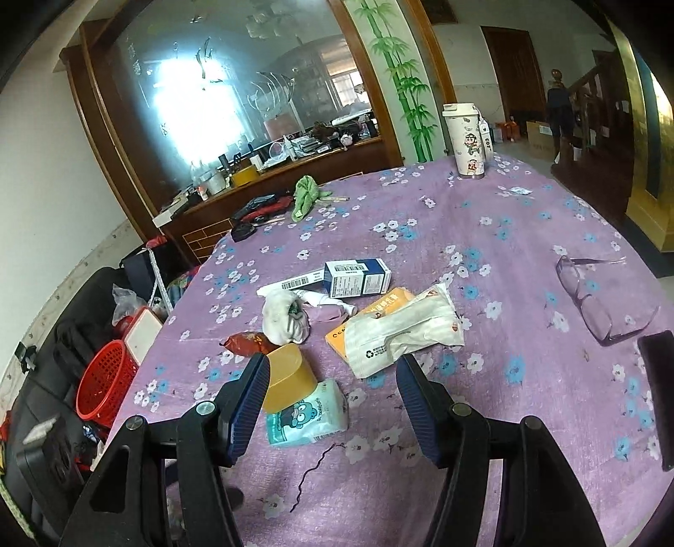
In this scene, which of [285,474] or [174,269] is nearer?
[285,474]

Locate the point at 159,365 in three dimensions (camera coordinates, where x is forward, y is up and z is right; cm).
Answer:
(36.8, -13.2, -30.5)

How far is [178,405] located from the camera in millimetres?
289

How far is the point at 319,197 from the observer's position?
68.6 cm

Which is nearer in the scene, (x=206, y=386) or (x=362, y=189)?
(x=206, y=386)

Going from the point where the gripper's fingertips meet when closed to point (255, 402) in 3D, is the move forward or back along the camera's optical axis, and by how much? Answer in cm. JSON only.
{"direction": "back", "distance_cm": 3.9}

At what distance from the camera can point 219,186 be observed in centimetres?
102.0

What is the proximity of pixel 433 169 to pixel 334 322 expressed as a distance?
565mm

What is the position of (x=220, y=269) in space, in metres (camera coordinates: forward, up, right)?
(0.564, 0.048, -0.263)

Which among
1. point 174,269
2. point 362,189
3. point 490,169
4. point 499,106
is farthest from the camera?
point 499,106

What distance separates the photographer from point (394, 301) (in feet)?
0.91

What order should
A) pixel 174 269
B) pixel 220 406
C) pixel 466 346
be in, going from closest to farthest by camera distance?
pixel 220 406 < pixel 466 346 < pixel 174 269

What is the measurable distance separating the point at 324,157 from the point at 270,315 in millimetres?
725

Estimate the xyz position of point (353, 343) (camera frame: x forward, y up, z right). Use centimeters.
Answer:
(21.7, -4.5, 1.8)

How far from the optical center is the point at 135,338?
33.83 inches

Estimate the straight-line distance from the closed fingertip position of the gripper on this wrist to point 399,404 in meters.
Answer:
0.12

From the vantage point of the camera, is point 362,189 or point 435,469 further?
point 362,189

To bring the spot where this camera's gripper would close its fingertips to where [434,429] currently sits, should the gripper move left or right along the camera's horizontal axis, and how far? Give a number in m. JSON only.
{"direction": "right", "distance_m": 0.030}

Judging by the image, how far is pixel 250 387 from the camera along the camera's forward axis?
0.09 metres

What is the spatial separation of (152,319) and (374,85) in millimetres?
1216

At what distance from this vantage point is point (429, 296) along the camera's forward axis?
0.24 m

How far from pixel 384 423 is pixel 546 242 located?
0.33 m

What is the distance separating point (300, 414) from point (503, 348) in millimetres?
203

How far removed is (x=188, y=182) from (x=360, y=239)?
4.016 ft

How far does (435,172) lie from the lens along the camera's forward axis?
1.931 feet

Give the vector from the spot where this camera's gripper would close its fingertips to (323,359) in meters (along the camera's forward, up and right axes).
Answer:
(0.151, -0.041, -0.011)

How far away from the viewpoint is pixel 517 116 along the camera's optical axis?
2.64 meters
